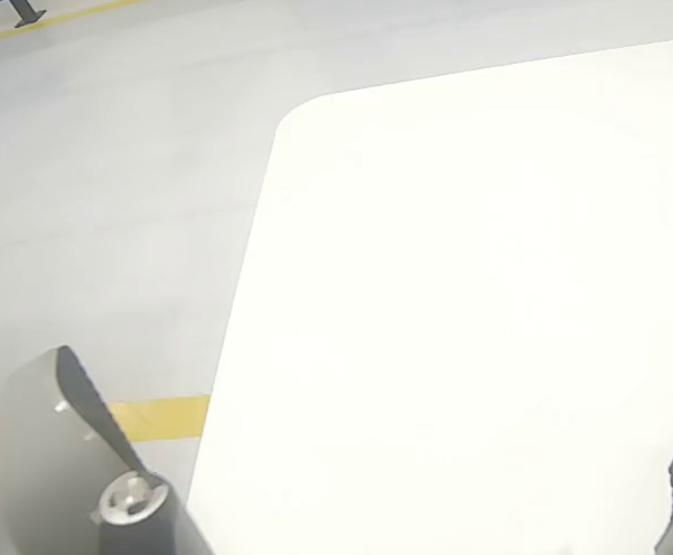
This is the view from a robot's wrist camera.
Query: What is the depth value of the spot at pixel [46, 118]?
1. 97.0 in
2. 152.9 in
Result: 1
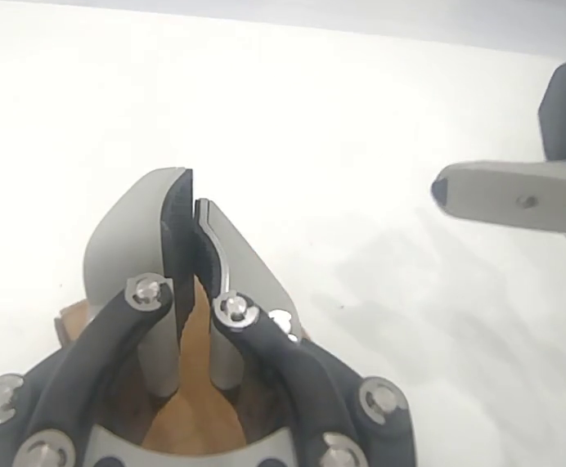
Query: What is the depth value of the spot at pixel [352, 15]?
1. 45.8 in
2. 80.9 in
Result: 2
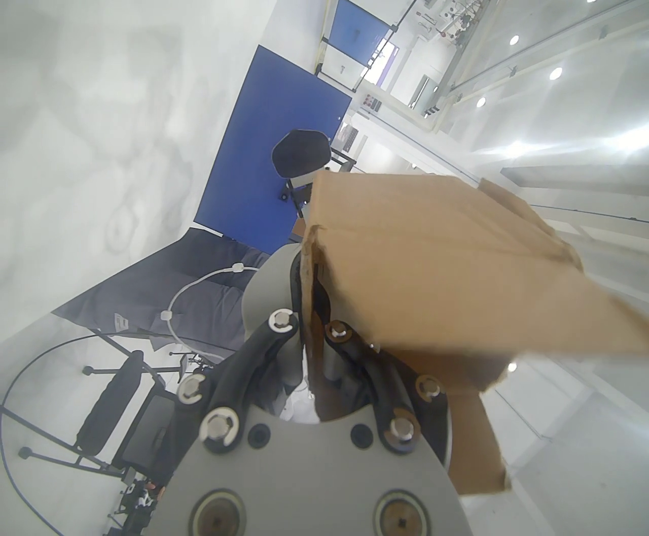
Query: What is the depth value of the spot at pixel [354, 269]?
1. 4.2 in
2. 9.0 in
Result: 1
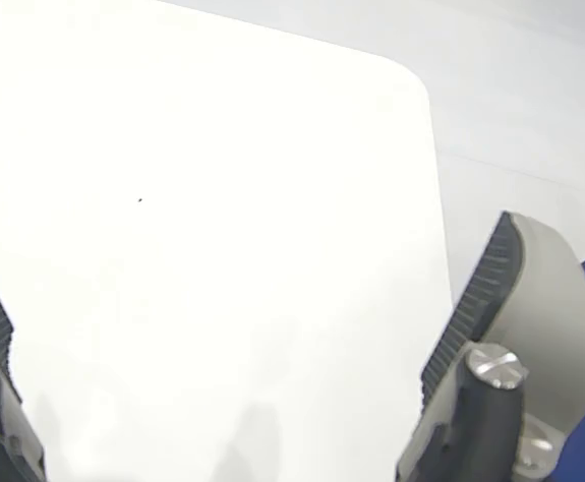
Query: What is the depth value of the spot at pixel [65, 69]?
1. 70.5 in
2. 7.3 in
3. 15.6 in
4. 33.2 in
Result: 3
